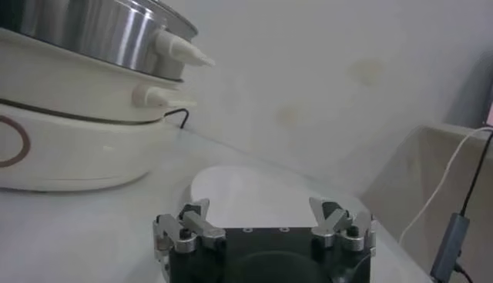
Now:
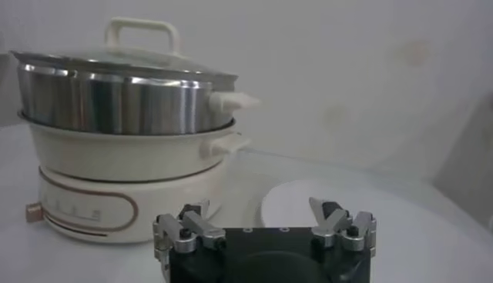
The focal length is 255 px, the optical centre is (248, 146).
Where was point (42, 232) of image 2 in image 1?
out of view
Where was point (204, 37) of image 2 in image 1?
[172, 0]
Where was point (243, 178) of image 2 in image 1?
[178, 155]
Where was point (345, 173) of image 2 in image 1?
[283, 176]
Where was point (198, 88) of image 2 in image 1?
[150, 19]
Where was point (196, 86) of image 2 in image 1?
[148, 15]
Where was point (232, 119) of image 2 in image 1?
[180, 79]
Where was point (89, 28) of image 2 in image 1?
out of view
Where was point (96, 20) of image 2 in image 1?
out of view
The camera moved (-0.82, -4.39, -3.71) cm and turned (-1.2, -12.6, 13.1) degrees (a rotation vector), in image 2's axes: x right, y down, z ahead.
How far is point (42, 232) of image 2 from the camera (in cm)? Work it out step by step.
Same point in image 1: out of view, so can't triangulate
Depth ≈ 33.0 cm
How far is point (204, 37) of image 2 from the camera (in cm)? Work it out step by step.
Same point in image 1: (172, 0)
Lens distortion: small
Without the rotation = (172, 0) rotated by (1.2, 12.6, -13.1) degrees = (199, 15)
Parallax in y = 15 - 37 = -22 px
Pixels from centre = 15 - 146 = -131 px
Depth = (focal length · move down - pixels from centre · move ahead) / parallax = (255 · (-4.39) - (-131) · (-3.71)) / (-22) = (-1119.45 - 486.01) / (-22) = -1605.46 / (-22) = 73.0 cm
